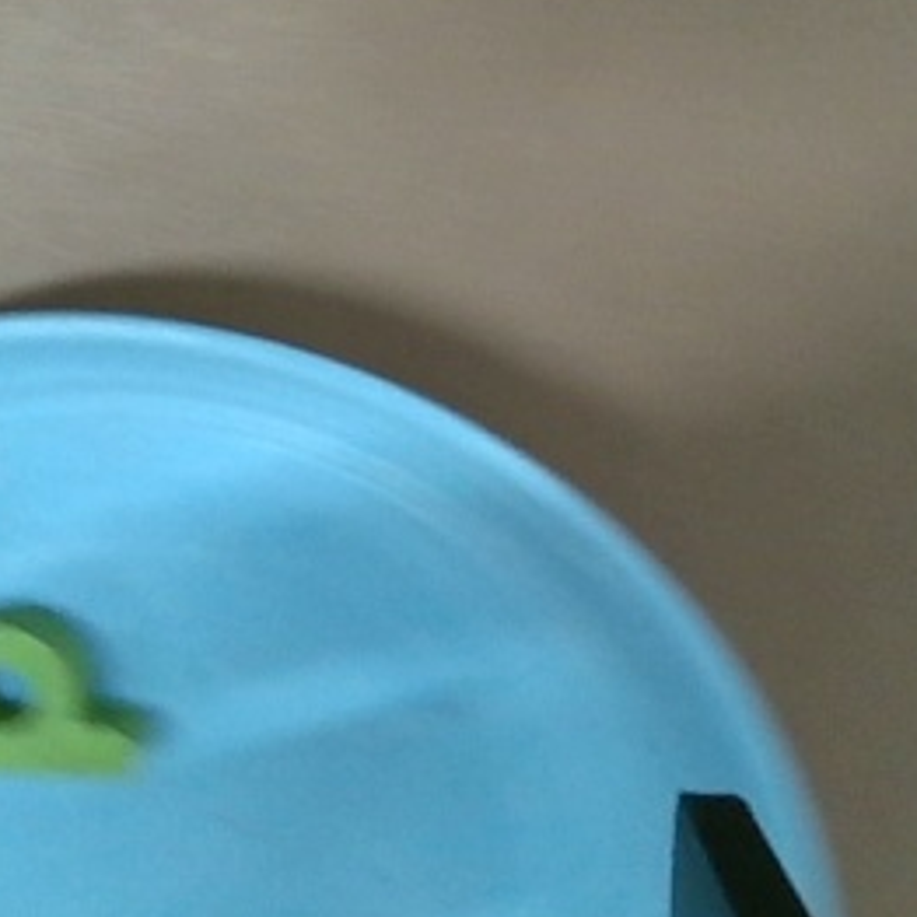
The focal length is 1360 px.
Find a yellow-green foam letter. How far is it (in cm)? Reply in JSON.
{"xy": [26, 701], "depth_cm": 20.7}
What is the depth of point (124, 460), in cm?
19.6
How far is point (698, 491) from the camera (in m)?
0.195
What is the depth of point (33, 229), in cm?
19.6
